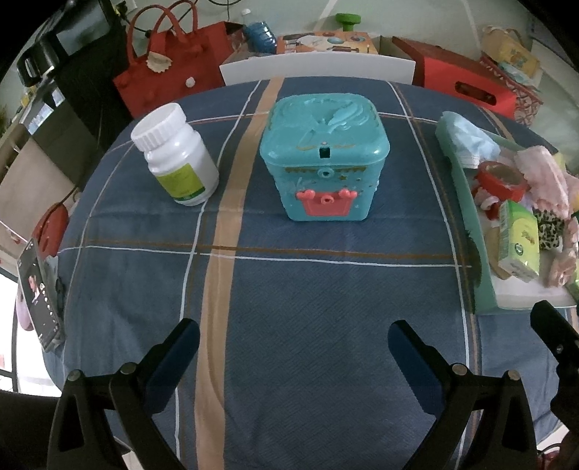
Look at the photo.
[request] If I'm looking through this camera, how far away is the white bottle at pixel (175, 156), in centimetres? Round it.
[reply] 17 centimetres
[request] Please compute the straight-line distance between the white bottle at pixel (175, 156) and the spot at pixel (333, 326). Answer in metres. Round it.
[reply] 0.19 metres
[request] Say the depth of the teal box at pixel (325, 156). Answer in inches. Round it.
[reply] 5 inches
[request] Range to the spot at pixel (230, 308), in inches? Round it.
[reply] 7 inches
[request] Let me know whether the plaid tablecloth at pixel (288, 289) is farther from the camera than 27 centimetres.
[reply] No
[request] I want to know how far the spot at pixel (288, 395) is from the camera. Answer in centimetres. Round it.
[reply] 13 centimetres
